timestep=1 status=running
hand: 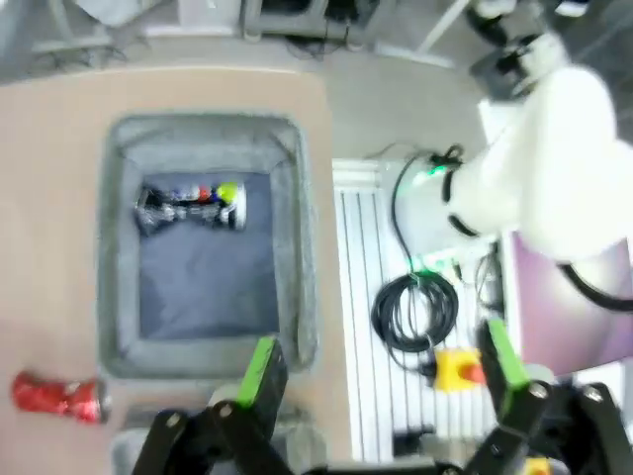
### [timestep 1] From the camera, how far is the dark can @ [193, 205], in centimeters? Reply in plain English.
37.4 centimetres or so.

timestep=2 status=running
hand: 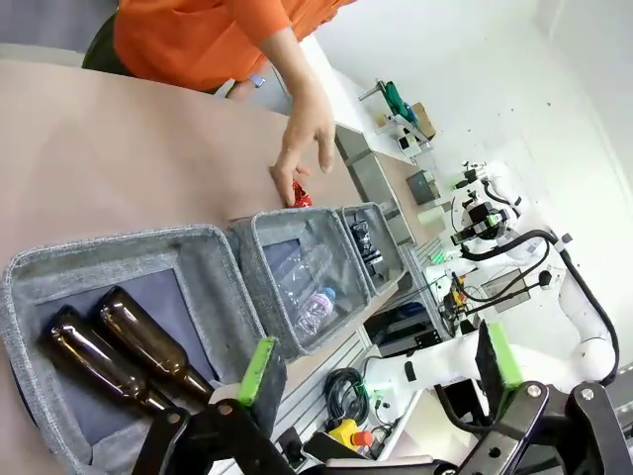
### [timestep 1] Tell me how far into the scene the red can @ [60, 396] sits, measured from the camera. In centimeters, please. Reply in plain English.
30.1 centimetres or so.

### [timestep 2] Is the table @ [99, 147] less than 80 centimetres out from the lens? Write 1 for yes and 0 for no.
1

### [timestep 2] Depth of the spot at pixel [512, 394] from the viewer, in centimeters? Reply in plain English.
9.3 centimetres, roughly.

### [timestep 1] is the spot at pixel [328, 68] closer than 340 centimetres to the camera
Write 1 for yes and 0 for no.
1

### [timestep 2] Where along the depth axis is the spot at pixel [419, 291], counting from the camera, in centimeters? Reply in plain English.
Close to 191.8 centimetres.

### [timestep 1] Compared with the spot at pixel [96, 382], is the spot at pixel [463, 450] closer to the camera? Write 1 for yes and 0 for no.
0

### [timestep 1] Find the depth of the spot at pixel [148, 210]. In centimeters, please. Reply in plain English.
That's 35.7 centimetres.

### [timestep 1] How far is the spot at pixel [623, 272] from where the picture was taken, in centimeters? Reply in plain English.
63.5 centimetres, roughly.

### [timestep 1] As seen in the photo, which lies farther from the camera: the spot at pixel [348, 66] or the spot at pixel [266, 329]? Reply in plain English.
Probably the spot at pixel [348, 66].

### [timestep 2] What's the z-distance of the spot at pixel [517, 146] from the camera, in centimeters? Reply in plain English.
Looks like 284.0 centimetres.

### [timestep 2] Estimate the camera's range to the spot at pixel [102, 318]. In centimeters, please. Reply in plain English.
I'd say 31.7 centimetres.

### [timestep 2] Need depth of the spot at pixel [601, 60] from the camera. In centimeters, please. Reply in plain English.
Approximately 206.2 centimetres.

